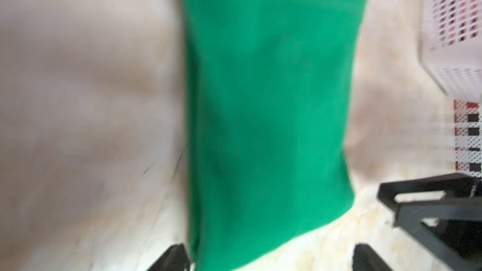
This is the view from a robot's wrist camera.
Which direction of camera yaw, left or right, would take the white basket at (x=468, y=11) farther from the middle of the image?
left
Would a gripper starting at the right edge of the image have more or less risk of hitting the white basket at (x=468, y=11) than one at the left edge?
more
